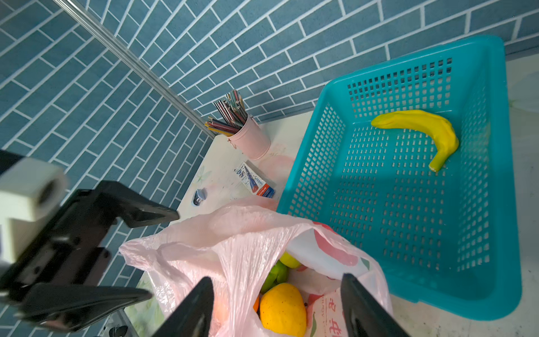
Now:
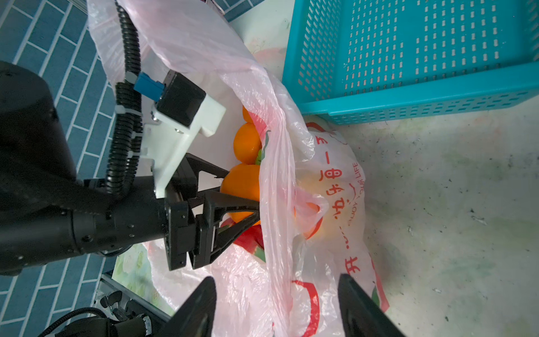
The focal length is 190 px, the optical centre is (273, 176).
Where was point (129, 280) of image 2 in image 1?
[136, 319]
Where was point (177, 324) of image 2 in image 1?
on the gripper
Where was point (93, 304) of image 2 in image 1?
[102, 330]
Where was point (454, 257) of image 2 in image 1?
out of view
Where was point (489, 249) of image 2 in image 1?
out of view
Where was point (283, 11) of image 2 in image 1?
[302, 131]
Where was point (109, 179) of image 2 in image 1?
moved
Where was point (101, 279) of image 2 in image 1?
hidden
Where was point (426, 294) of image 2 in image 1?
out of view
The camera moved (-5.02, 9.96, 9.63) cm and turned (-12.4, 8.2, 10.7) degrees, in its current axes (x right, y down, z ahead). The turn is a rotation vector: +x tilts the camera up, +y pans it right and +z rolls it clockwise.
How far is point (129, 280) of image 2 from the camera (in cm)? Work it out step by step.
In image 1: (136, 319)
Lens distortion: small, but non-square pixels can throw off triangulation
Estimated depth ≈ 50.0 cm
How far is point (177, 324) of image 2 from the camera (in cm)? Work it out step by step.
In image 1: it moves with the camera, so can't triangulate
Estimated depth ≈ 6.5 cm
